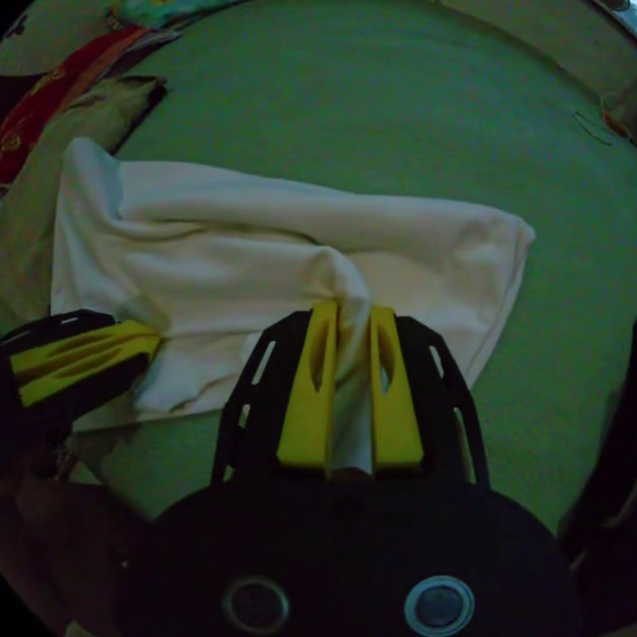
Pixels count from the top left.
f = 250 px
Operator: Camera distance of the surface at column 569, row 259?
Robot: ~24.3 centimeters
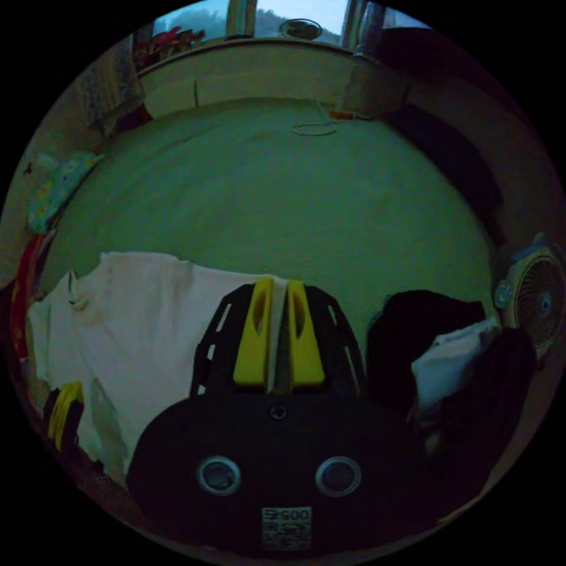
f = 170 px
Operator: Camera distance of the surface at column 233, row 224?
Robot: ~29.5 centimeters
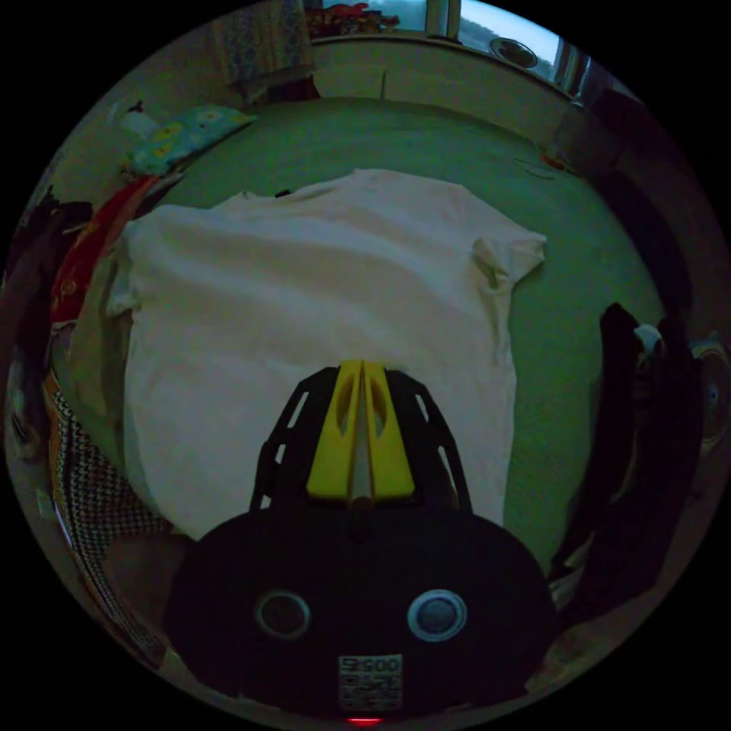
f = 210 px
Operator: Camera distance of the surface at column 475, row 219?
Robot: ~30.6 centimeters
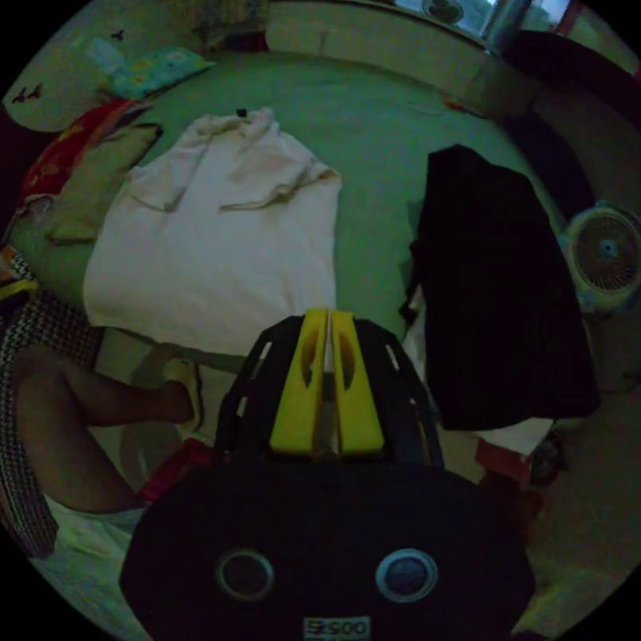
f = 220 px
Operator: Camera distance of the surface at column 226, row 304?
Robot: ~42.1 centimeters
